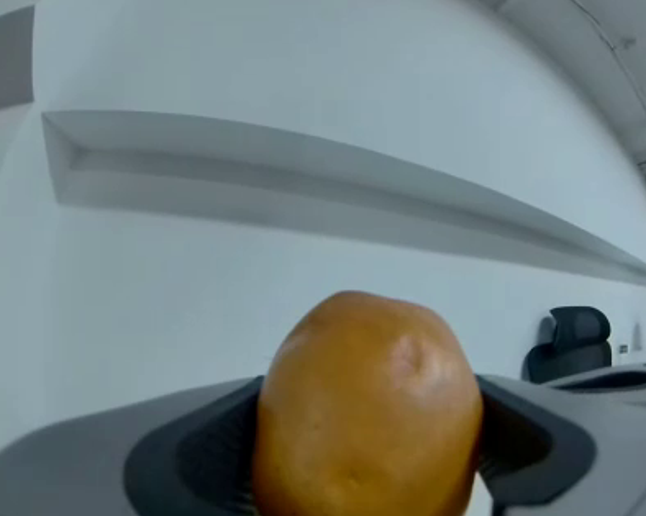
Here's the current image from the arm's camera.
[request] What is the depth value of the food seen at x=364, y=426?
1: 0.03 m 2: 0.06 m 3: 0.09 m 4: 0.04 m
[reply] 2
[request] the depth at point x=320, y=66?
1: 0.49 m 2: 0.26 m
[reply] 1
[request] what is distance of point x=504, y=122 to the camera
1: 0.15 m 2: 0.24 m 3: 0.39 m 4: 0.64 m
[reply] 4
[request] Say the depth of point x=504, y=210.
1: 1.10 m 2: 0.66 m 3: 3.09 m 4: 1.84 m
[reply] 2
